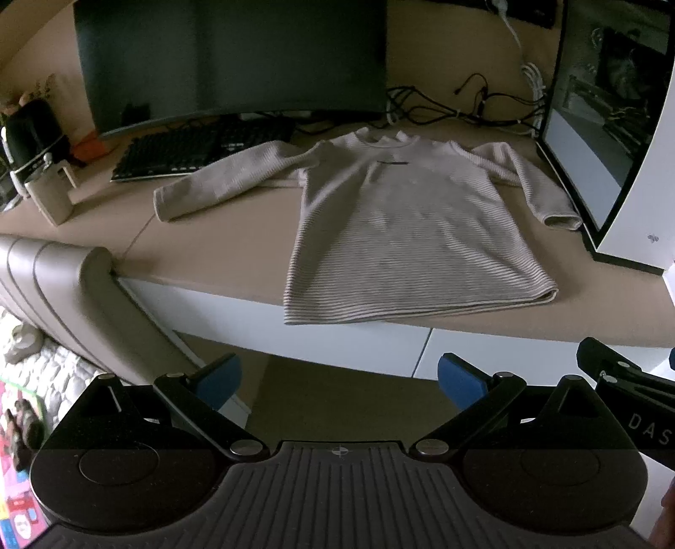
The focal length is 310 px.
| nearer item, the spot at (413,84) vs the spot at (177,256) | The spot at (177,256) |
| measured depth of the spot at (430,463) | 55 millimeters |
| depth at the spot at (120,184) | 578 millimeters |
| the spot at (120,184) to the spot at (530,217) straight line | 819 millimeters |
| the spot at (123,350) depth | 476 millimeters |
